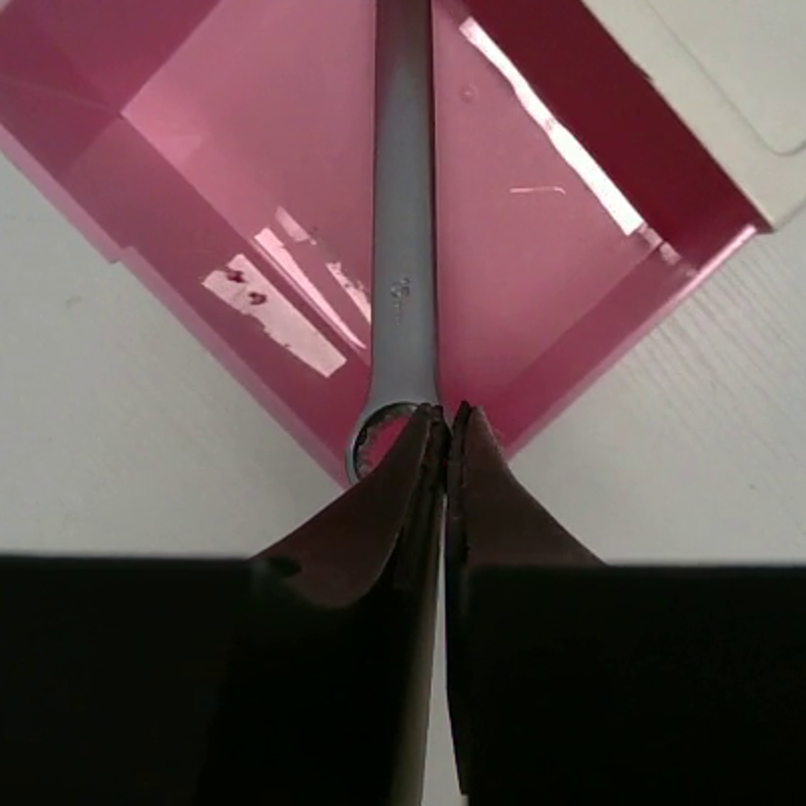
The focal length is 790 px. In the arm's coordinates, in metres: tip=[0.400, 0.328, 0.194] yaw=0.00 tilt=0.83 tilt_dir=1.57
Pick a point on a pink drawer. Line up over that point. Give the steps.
Pink drawer: at (171, 73)
Spot straight below the gripper: (468, 370)
Gap right in the image ≈ -0.089 m
Gap up in the image ≈ 0.091 m
Image right, in the arm's axes = (cos(yaw), sin(yaw)) = (cos(0.00), sin(0.00)) = (1.000, 0.000)
Image up, in the arm's axes = (-sin(yaw), cos(yaw)) = (0.000, 1.000)
Move = gap right · image right + gap up · image up = -0.089 · (1.000, 0.000) + 0.091 · (0.000, 1.000) = (-0.089, 0.091) m
Goal = tip + move = (0.400, 0.328) + (-0.089, 0.091) = (0.311, 0.419) m
Length of the move = √((-0.089)² + 0.091²) = 0.127 m
Lined up already (within 0.02 m)? 0.127 ≥ 0.02, so no
